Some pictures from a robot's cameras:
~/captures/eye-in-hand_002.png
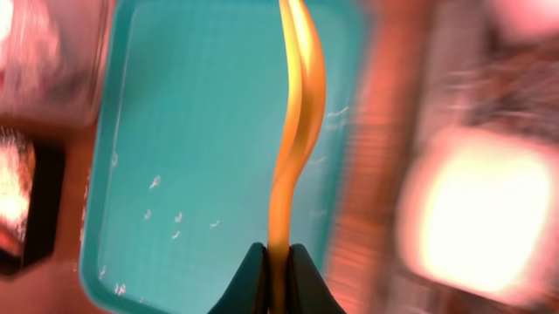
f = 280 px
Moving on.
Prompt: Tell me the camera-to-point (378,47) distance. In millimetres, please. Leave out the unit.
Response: 283

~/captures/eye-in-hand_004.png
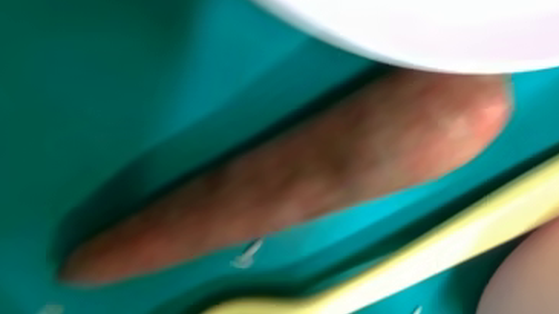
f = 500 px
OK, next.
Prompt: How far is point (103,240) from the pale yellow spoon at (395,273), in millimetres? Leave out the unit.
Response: 87

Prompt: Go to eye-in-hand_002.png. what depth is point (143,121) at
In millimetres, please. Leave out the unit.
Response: 349

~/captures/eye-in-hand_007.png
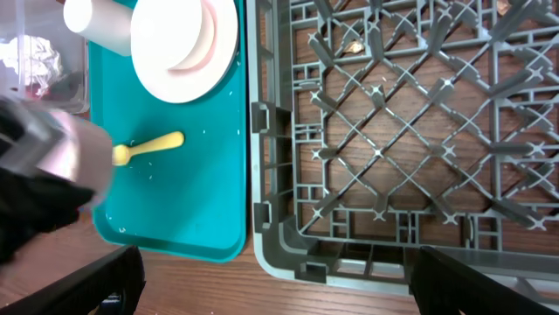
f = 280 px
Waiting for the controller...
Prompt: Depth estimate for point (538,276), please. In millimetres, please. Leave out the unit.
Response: 215

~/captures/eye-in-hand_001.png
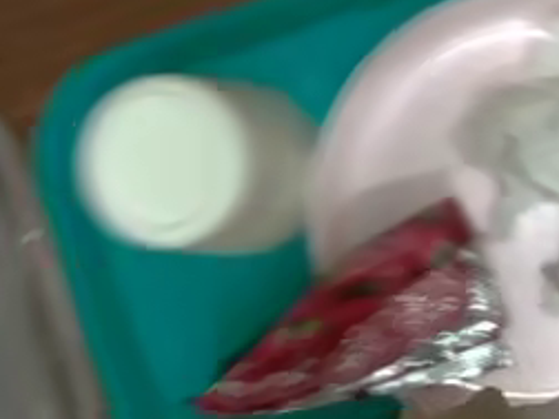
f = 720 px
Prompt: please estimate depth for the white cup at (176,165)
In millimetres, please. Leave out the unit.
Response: 245

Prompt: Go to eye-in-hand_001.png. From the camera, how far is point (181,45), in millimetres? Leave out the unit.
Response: 324

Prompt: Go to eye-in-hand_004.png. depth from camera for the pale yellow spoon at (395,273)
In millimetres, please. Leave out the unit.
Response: 153

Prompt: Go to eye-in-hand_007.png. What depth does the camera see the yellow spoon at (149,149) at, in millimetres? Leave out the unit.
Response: 437

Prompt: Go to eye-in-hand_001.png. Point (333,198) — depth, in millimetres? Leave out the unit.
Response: 297

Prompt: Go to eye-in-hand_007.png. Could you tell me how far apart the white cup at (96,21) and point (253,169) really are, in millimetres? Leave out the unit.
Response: 319

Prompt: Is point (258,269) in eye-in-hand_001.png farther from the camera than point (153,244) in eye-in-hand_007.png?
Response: no

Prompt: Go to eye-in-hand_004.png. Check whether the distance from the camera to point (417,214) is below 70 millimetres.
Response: no

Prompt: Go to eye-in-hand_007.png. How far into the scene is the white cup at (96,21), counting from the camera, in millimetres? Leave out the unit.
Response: 383

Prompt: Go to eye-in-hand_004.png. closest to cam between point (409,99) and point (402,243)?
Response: point (409,99)

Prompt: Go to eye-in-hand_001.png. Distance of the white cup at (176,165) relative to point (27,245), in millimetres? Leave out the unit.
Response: 132

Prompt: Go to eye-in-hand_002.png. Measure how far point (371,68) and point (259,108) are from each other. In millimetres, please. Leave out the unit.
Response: 124

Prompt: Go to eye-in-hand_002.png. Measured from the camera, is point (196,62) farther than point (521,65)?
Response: yes

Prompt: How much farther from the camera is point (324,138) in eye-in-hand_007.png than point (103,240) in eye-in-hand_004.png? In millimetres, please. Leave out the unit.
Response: 201

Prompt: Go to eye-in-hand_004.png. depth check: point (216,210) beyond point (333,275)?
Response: no

